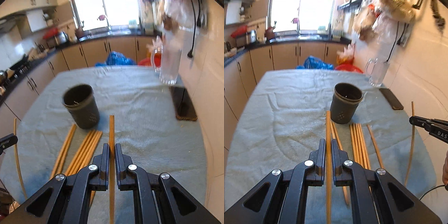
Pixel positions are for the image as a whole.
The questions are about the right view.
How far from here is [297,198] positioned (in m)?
0.04

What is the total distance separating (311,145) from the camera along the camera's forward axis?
10.07 inches

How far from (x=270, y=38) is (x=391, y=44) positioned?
5.394ft

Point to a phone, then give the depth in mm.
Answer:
(391, 100), 475 mm

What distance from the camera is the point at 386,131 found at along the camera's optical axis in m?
0.34

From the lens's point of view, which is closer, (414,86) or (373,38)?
(414,86)

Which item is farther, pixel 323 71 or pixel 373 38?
pixel 373 38

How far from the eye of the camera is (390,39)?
0.55 m

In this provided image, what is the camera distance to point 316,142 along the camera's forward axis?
10.51 inches

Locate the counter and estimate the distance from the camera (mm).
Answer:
(295, 120), 301 mm

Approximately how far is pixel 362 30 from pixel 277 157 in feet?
3.86

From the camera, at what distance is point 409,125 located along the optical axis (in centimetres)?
38.8

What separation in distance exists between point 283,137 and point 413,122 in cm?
32.1

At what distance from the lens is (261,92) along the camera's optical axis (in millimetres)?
360

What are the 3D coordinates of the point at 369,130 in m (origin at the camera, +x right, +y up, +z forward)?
(0.109, -0.060, 0.327)

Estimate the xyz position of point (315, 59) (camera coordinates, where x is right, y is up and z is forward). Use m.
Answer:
(-0.186, 0.490, 0.881)

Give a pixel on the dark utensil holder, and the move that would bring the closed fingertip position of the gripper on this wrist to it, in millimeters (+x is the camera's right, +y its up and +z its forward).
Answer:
(346, 105), offset (35, 56, 141)

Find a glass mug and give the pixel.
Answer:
(377, 74)

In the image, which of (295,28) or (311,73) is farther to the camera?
(295,28)

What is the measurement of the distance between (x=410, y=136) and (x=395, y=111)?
0.14 metres

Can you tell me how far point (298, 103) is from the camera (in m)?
0.35
